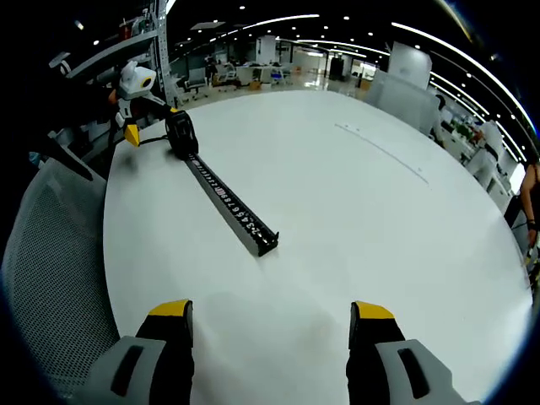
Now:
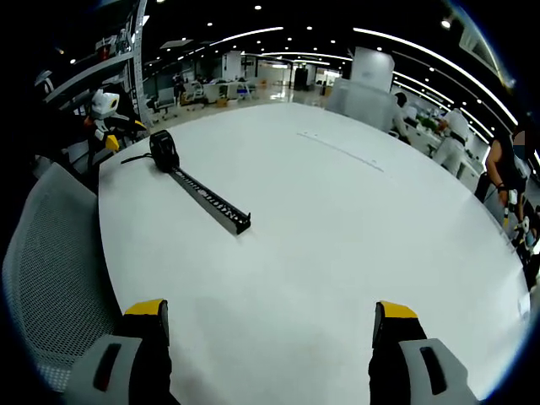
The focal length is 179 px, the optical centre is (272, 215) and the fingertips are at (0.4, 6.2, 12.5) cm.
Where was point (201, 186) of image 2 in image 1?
[220, 182]
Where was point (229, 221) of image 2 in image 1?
[250, 238]
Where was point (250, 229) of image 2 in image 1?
[276, 249]
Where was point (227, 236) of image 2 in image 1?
[245, 254]
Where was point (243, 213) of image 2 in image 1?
[269, 230]
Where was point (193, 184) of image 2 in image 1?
[211, 179]
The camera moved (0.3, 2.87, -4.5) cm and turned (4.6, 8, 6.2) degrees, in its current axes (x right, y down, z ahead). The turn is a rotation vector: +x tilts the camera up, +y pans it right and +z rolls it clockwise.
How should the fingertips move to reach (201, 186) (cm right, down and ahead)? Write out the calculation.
Same point in image 1: (220, 182)
Lens distortion: too large to triangulate
Estimated depth: about 28.7 cm
Right of the camera: about -12.2 cm
Down from the camera: about -5.1 cm
Offset = (right, down, depth) - fingertips = (-12.2, -5.1, 28.7) - (0.4, 6.2, 12.5) = (-12.6, -11.3, 16.2) cm
Between the fingers? no
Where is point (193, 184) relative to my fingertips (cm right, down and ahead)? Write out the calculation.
Same point in image 1: (211, 179)
Lens distortion: too large to triangulate
Estimated depth: about 29.2 cm
Right of the camera: about -14.0 cm
Down from the camera: about -5.6 cm
Offset = (right, down, depth) - fingertips = (-14.0, -5.6, 29.2) - (0.4, 6.2, 12.5) = (-14.4, -11.8, 16.7) cm
Between the fingers? no
